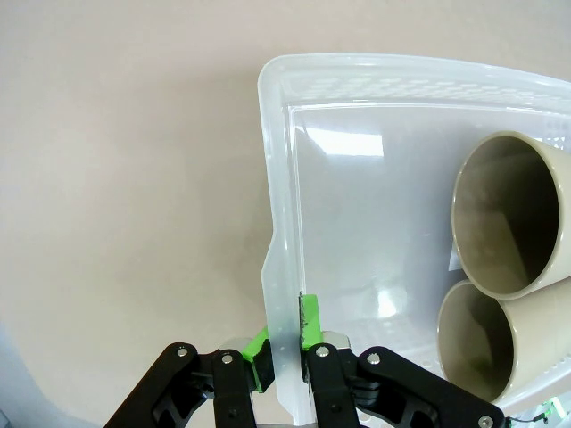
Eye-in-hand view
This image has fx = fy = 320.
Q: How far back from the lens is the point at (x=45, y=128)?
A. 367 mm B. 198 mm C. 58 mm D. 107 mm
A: B
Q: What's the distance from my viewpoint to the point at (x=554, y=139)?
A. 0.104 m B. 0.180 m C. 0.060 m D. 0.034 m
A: B
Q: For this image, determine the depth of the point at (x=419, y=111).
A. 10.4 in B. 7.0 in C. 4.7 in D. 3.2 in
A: B
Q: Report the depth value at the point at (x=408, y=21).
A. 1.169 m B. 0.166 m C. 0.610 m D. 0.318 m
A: B
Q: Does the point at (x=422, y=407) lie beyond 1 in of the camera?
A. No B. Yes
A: B
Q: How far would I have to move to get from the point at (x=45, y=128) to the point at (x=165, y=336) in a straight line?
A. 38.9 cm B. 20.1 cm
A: B
